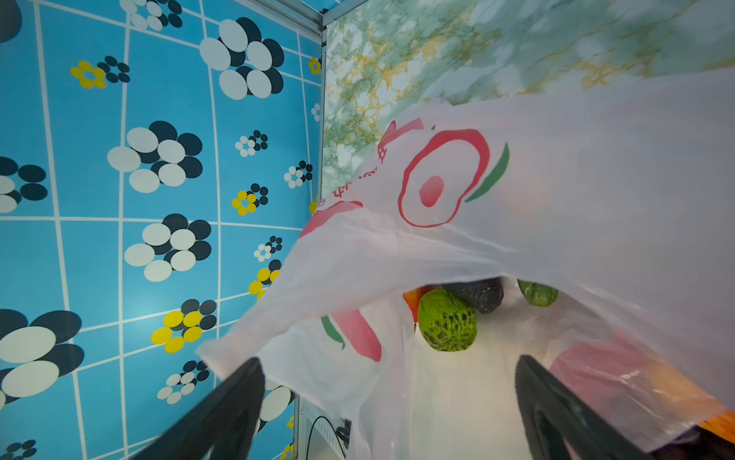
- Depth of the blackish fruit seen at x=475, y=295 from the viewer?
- Approx. 27.4 cm.
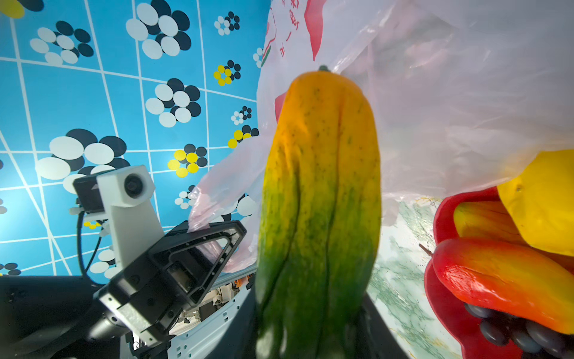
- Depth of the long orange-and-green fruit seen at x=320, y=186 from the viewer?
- Approx. 6.4 cm.
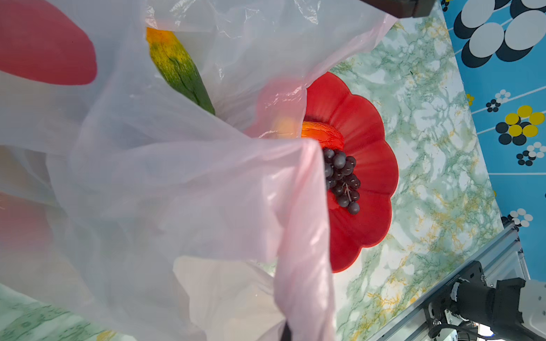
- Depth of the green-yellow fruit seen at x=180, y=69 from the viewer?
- Approx. 24.0 cm.
